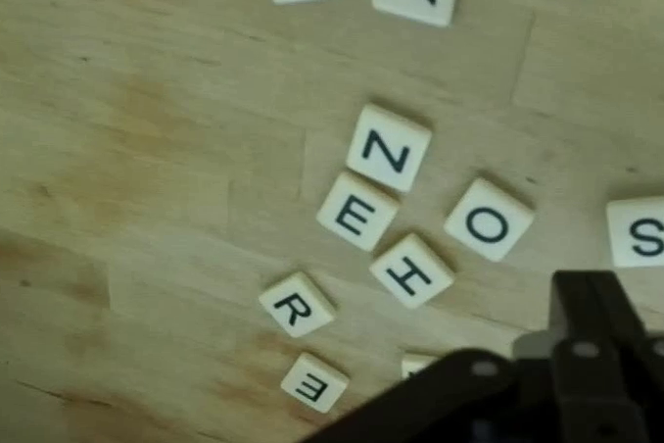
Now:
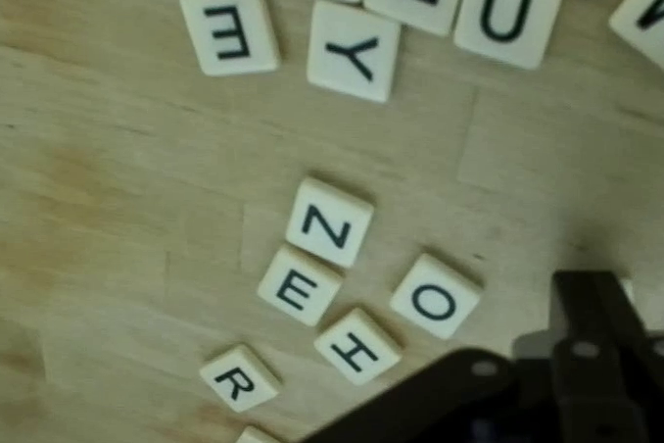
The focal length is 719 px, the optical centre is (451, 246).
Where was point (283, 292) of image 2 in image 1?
[342, 218]
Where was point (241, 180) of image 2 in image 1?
[304, 108]
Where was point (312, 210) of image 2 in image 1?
[373, 135]
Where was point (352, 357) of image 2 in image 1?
[406, 281]
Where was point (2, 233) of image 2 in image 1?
[73, 165]
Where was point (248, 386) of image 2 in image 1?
[305, 312]
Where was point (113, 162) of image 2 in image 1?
[181, 92]
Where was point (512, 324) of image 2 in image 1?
[560, 246]
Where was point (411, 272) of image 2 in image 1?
[466, 196]
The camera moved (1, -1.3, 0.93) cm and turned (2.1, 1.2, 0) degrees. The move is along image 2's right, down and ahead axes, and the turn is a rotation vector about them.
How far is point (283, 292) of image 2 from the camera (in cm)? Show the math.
In image 1: (342, 218)
Lens distortion: small
Corrected for the turn = (342, 218) rotated by (-2.1, -1.2, 0) degrees = (327, 244)
Disparity in y = 244 - 292 = -48 px
Pixels from centre = 244 - 246 = -2 px
Depth = (focal length * move down - pixels from centre * move ahead) / disparity = (719 * (-1.3) - (-2) * 0.93) / (-48) = (-934.7 - (-1.86)) / (-48) = -932.84 / (-48) = 19.4 cm
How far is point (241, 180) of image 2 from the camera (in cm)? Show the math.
In image 1: (304, 108)
Lens distortion: small
Corrected for the turn = (304, 108) rotated by (-2.1, -1.2, 0) degrees = (289, 135)
Disparity in x = 289 - 241 = 48 px
Pixels from centre = 289 - 451 = -162 px
Depth = (focal length * move right - pixels from centre * move ahead) / disparity = (719 * 1 - (-162) * 0.93) / 48 = (719 - (-150.66)) / 48 = 869.66 / 48 = 18.1 cm
